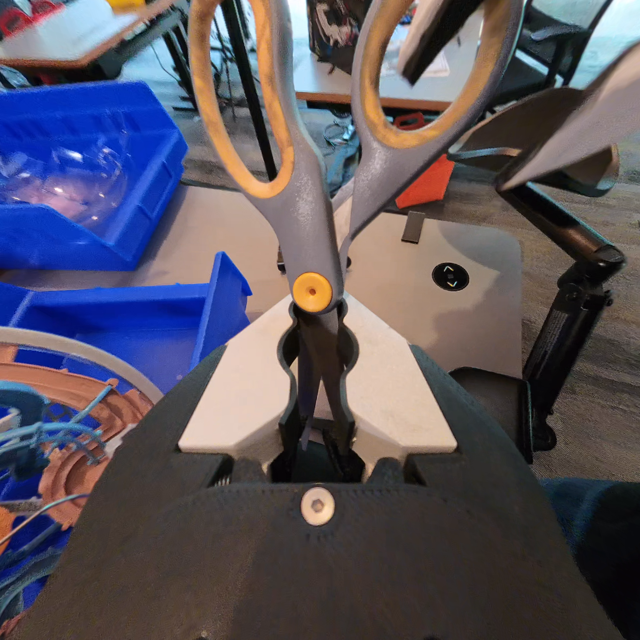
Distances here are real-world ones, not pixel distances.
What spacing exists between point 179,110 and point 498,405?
3413 mm

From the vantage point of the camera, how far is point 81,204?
0.320 metres

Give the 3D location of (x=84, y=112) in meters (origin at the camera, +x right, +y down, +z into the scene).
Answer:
(-0.301, -0.265, 0.343)

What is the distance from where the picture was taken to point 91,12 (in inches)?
65.69

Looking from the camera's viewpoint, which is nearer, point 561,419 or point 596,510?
point 596,510

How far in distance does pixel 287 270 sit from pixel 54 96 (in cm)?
46.4

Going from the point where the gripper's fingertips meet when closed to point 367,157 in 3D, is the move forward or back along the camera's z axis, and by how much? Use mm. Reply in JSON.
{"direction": "back", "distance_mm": 63}

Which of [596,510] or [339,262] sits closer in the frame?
[339,262]

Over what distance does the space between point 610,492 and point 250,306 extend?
0.373m

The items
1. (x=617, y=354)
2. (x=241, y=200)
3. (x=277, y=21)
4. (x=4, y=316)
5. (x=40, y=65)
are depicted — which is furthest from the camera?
(x=40, y=65)

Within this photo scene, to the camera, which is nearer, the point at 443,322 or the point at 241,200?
the point at 443,322

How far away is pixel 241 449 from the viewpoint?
6.3cm

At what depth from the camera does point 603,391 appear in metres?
1.100

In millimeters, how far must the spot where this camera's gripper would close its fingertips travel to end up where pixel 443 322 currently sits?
150

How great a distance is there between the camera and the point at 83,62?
136.2 cm

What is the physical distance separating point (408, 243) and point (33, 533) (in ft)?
1.305

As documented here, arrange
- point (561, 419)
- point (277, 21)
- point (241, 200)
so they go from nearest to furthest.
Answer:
1. point (277, 21)
2. point (241, 200)
3. point (561, 419)

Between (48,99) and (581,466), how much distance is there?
1669 mm

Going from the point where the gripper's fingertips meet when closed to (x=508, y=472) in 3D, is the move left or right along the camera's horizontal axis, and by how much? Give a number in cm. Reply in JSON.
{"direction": "right", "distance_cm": 4.1}

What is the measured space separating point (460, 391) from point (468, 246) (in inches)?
10.21

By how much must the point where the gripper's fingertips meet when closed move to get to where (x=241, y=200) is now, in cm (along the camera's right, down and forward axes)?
(-10.4, -14.2, 20.2)

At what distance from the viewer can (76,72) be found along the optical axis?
60.61 inches

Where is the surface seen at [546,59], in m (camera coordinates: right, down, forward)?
(1.134, -1.308, 1.346)

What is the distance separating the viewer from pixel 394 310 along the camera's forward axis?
0.258 meters

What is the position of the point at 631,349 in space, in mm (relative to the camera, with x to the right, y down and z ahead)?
(1356, 128, 1167)

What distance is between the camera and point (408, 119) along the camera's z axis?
5.337ft

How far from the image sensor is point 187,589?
0.131 ft
